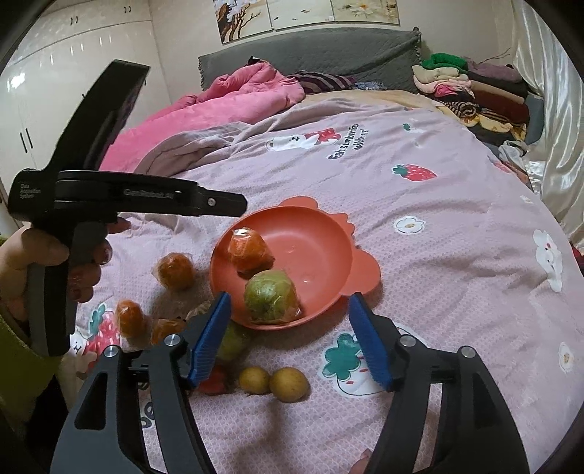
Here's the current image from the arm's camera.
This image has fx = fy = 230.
- the red fruit at (215, 379) or the pink quilt at (226, 98) farther away: the pink quilt
- shallower of the wrapped green fruit at (270, 297) and the grey headboard at (310, 55): the wrapped green fruit
- lens-to-orange-red bowl at (321, 233) distance: 22.7 centimeters
- point (282, 260) depth: 22.2 centimeters
